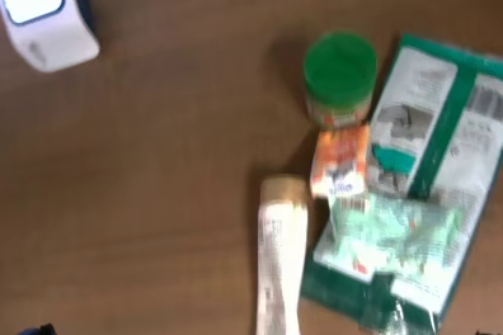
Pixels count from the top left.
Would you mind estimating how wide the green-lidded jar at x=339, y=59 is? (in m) 0.062m.
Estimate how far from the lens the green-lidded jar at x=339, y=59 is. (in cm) 37.6cm.
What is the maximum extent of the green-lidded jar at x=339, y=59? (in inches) 3.4in.
